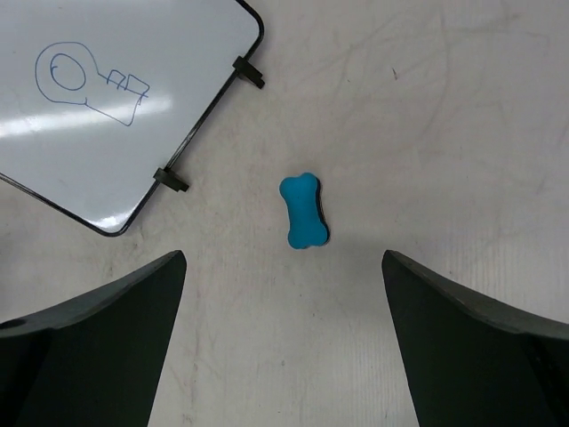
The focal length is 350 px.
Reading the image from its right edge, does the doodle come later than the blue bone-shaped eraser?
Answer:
Yes
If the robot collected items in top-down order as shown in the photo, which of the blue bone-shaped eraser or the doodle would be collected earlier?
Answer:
The doodle
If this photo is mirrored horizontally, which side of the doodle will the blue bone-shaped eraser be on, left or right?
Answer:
Left
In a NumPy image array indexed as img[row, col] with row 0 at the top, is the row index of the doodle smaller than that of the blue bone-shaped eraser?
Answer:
Yes
